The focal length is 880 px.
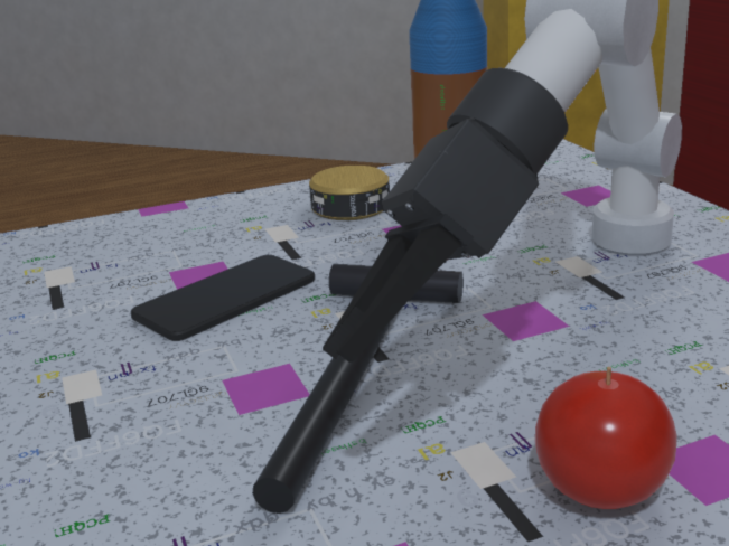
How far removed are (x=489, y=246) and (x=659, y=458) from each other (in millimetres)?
141

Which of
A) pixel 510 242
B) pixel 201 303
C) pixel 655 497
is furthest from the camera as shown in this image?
pixel 510 242

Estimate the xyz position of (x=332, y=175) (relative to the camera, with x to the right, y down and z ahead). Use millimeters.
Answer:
(-34, -104, 939)

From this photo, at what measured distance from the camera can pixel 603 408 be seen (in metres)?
0.46

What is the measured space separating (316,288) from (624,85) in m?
0.31

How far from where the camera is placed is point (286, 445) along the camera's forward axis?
1.695ft

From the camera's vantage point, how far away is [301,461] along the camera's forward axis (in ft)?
1.67

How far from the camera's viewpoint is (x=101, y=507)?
0.52 meters

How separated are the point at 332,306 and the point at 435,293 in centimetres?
8.7

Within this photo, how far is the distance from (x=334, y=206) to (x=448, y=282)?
22.9 centimetres

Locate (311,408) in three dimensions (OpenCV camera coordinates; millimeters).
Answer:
(-33, 85, 550)

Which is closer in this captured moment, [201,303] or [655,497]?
[655,497]

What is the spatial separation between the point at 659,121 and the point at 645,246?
113 mm

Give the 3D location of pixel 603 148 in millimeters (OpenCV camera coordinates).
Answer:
(212, -111, 770)

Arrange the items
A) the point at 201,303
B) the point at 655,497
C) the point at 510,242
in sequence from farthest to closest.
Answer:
the point at 510,242 > the point at 201,303 > the point at 655,497

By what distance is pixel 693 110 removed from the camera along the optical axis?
47.03 inches

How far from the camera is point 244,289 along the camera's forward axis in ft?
2.48

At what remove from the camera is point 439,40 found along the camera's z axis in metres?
0.82

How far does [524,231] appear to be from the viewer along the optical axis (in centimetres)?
85.8

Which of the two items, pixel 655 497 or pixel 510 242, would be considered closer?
pixel 655 497

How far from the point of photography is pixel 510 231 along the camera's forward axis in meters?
0.86

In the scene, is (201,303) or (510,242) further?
(510,242)

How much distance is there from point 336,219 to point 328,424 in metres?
0.40
